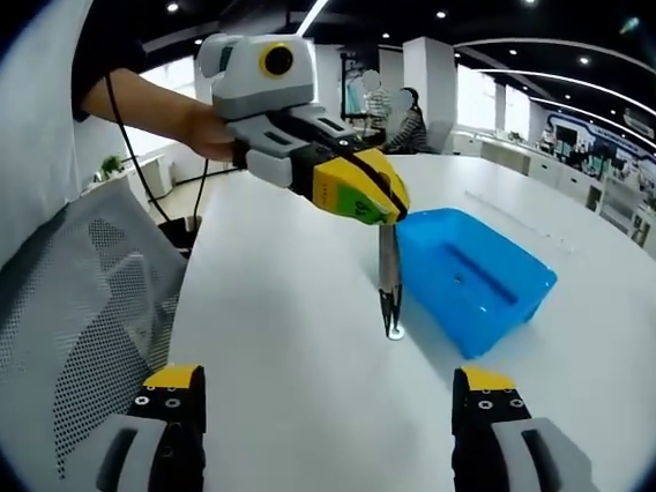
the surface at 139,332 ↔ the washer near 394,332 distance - 257 millimeters
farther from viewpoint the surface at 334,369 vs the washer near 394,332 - the washer near 394,332
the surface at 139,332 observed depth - 189 millimeters
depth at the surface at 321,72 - 3751 millimeters
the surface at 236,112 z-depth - 147 millimeters
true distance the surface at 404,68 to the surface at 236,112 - 5066 millimeters
